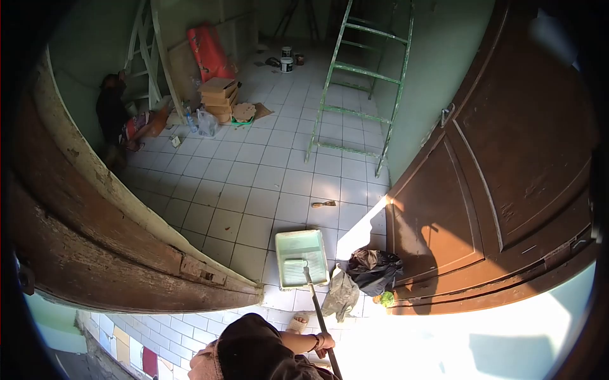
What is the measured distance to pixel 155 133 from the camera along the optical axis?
60.63 inches

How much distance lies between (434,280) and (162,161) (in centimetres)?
210.7

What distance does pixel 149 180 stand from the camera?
1342 millimetres

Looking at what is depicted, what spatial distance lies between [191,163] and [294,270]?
3.880ft

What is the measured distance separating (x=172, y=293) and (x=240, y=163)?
1.415m

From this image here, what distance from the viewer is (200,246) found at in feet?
3.604

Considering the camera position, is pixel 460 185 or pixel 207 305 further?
pixel 460 185

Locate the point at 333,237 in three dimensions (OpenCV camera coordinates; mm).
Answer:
(175, 291, 1226)

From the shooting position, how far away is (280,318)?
1.083m

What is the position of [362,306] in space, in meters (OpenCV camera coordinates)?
(0.349, 0.715, 1.036)

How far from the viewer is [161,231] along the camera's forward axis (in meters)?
0.203

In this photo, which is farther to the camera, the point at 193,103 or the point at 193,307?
the point at 193,103

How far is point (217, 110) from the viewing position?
1.565 metres

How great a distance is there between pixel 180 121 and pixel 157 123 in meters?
0.289

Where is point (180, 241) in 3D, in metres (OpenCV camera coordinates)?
(-0.199, 0.078, 0.256)

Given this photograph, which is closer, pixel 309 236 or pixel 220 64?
pixel 309 236

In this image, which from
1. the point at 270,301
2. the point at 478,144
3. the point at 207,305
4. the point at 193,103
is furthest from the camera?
the point at 193,103

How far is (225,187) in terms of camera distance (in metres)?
1.354

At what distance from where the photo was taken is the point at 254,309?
3.581 ft

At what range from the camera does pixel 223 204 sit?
1.275m

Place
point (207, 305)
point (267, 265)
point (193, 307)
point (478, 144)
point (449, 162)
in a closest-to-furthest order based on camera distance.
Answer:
point (193, 307) → point (207, 305) → point (478, 144) → point (449, 162) → point (267, 265)

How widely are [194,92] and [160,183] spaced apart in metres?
0.923

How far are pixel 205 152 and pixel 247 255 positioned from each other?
0.974 metres
